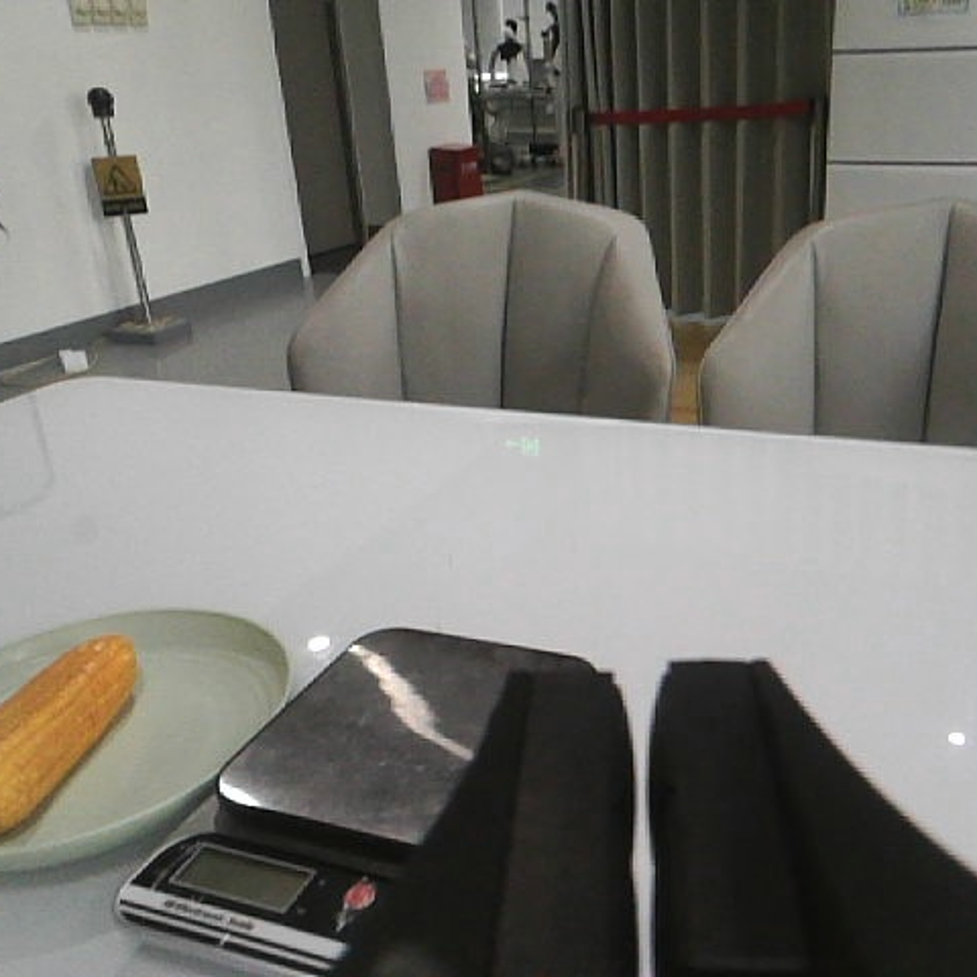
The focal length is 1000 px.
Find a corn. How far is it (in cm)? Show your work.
Location: (33, 741)
Opposite edges: (8, 700), (77, 763)
Size in the image = sqrt((77 - 8)^2 + (763 - 700)^2) = 93 px
Physical size: about 4.3 cm
Depth = focal length * physical size / size in the image = 1000 * 4.3 / 93 = 46.2 cm
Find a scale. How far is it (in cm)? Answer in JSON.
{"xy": [326, 802], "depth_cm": 41.4}
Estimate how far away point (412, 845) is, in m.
0.39
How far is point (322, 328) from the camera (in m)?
1.23
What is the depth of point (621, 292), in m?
1.17
